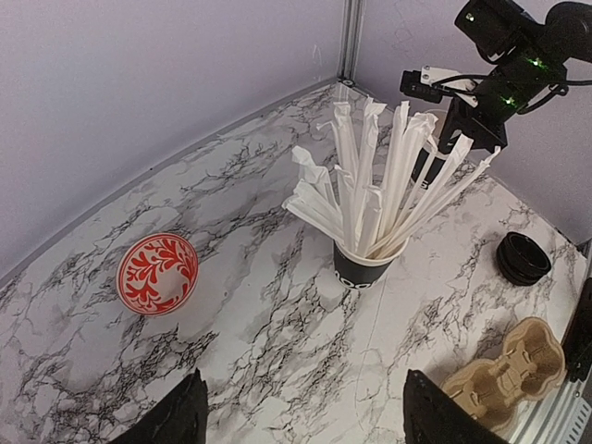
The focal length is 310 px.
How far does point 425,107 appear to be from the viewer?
64.7 centimetres

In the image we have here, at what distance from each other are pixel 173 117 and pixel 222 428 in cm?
51.3

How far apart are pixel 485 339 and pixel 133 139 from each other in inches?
25.67

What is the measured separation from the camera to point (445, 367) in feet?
1.138

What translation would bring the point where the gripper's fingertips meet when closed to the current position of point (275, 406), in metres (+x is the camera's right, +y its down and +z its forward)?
(-0.032, 0.155, 0.231)

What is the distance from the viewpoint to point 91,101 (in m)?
0.388

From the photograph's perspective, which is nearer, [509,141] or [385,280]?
[385,280]

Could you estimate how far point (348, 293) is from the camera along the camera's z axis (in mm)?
407

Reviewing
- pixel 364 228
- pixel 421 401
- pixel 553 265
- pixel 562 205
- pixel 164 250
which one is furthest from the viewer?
pixel 562 205

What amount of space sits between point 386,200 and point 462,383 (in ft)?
0.764

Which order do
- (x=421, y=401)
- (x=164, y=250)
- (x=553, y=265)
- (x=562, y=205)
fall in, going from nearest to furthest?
(x=421, y=401) < (x=164, y=250) < (x=553, y=265) < (x=562, y=205)

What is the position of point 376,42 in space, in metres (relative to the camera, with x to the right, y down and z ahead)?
(0.179, -0.445, 0.642)

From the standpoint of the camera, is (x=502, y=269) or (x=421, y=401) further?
(x=502, y=269)

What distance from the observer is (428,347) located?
0.364 meters

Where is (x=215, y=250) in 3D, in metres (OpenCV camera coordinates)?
(-0.127, 0.032, 0.443)

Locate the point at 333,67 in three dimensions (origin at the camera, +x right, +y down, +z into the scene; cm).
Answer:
(8.1, -41.4, 72.9)

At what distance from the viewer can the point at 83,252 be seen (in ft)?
1.424

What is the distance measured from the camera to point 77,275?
410mm

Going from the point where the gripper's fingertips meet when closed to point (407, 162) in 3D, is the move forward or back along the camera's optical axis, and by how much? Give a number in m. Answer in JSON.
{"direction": "forward", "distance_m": 0.204}

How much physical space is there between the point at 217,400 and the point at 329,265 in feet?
0.761

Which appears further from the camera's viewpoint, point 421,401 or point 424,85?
point 424,85

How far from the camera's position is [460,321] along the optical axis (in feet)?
1.252

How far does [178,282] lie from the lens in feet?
1.304

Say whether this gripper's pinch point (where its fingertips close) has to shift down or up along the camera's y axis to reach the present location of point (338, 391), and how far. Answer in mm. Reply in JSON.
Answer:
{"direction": "down", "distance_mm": 141}

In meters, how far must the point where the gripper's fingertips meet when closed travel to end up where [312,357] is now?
0.287

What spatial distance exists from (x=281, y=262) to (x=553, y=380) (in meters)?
0.418

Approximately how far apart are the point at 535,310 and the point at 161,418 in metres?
0.520
